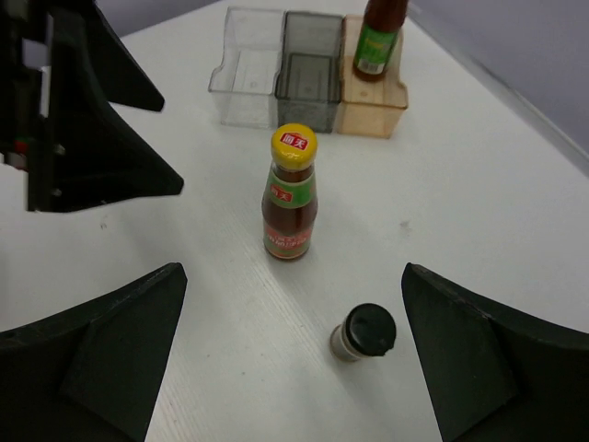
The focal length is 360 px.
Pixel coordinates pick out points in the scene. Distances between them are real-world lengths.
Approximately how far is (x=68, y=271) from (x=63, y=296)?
0.028m

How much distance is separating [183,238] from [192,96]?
21.6cm

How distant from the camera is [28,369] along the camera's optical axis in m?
0.063

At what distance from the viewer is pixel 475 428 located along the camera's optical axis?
0.288 feet

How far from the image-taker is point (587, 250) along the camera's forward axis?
434 mm

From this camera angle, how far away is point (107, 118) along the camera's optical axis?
0.564 feet

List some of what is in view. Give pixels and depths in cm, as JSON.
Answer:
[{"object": "rack", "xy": [304, 82], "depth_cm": 52.5}, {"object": "black-capped spice jar", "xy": [363, 332], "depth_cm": 28.1}]

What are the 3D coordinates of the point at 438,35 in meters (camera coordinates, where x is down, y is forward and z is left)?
(-0.308, 0.601, -0.246)

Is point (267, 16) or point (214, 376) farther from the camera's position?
point (267, 16)

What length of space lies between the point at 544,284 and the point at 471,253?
87 mm

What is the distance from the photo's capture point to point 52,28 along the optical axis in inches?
5.40

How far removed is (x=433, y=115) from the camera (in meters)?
0.512

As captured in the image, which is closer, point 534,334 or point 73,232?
point 534,334

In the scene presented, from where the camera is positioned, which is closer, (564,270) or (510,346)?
(510,346)

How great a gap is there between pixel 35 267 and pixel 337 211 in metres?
0.346

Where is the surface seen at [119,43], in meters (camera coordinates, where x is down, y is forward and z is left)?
(-0.122, 0.248, 0.119)

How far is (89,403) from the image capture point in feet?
0.269

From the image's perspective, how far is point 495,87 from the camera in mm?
555
